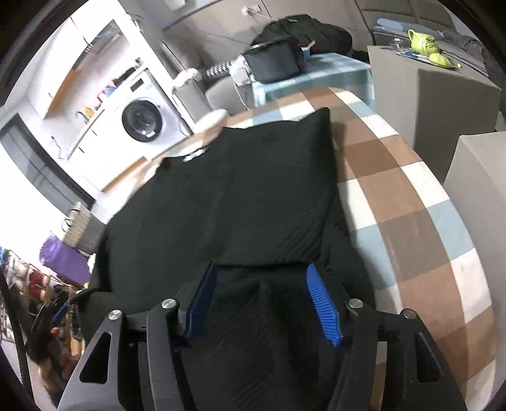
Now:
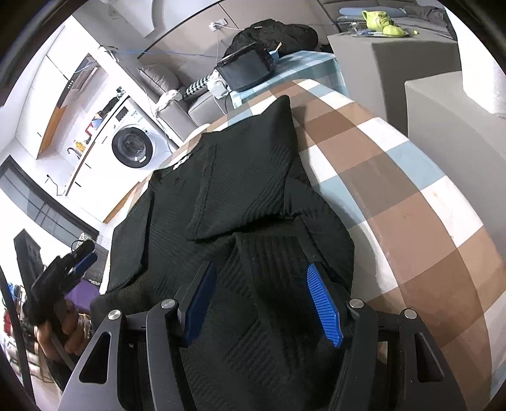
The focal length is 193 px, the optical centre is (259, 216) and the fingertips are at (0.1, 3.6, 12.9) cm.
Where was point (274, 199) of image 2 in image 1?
[309, 246]
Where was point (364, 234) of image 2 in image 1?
[391, 299]
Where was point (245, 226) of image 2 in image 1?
[271, 266]
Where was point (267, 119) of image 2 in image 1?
[303, 132]
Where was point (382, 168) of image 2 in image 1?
[421, 227]
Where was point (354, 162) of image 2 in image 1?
[395, 212]
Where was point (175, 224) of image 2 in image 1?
[182, 232]
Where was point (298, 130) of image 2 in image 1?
[337, 154]
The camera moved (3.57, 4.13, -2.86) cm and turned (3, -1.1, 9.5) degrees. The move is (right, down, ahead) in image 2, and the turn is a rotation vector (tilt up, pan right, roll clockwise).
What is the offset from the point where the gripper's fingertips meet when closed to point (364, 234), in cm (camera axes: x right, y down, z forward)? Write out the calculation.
Same point in image 1: (391, 299)
Lens distortion: too large to triangulate
Estimated depth: about 14.7 cm
Right of the camera: about 9.0 cm
Down from the camera: about 1.5 cm
Offset = (right, down, depth) - fingertips = (9.0, 1.5, 14.7) - (0.1, 3.6, 12.9) = (8.9, -2.1, 1.8) cm
Between the fingers? no
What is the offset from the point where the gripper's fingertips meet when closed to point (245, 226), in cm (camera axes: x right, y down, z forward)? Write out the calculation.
Same point in image 1: (271, 266)
Lens distortion: small
With the camera's turn undone = (271, 266) rotated by (-3, 1.1, -9.5) degrees = (284, 274)
Disparity in y = 274 - 226 = 48 px
Pixels from centre = 274 - 216 = 58 px
Depth = (focal length * move down - pixels from centre * move ahead) / disparity = (193 * 4.13 - 58 * (-2.86)) / 48 = (797.09 - (-165.88)) / 48 = 962.97 / 48 = 20.1 cm
Right of the camera = (x - centre x) * depth / focal length = (245 - 259) * 20.1 / 193 = -1.5 cm
Down from the camera = (y - centre y) * depth / focal length = (226 - 216) * 20.1 / 193 = 1.0 cm
Offset = (right, down, depth) - fingertips = (-1.5, 1.0, 20.1) - (0.1, 3.6, 12.9) = (-1.6, -2.6, 7.2) cm
Between the fingers? no
